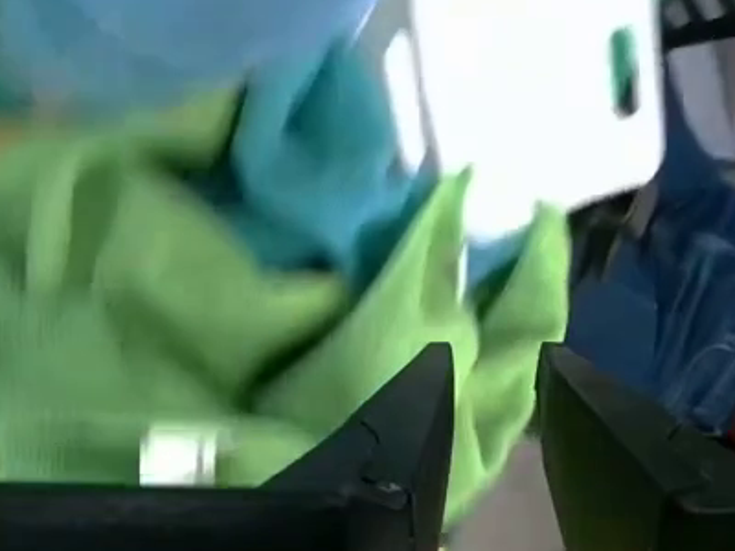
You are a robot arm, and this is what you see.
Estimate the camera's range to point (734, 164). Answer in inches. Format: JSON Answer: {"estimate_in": 45.6}
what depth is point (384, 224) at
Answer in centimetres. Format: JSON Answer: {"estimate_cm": 21.6}
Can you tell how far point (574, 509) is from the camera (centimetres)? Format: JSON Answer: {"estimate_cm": 7.9}
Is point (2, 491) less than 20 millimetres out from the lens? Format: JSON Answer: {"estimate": false}
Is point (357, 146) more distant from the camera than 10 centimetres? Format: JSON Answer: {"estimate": true}
